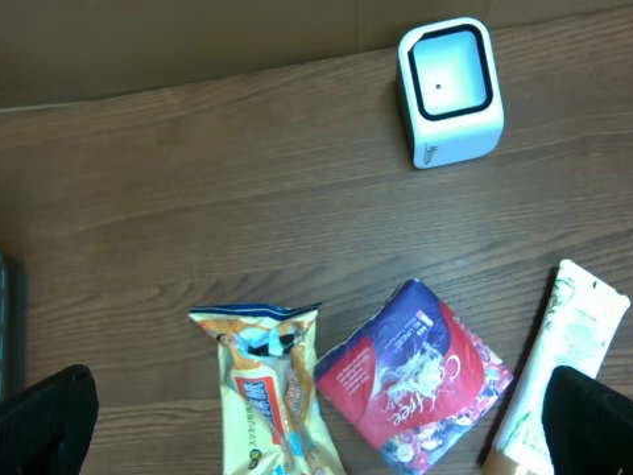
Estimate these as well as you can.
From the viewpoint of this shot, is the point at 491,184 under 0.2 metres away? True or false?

False

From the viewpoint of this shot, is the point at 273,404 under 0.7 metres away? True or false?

True

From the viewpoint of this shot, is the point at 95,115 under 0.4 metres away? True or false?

False

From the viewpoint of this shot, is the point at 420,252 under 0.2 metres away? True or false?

False

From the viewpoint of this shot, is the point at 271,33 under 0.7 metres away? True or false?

True

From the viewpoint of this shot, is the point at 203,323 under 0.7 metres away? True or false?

True

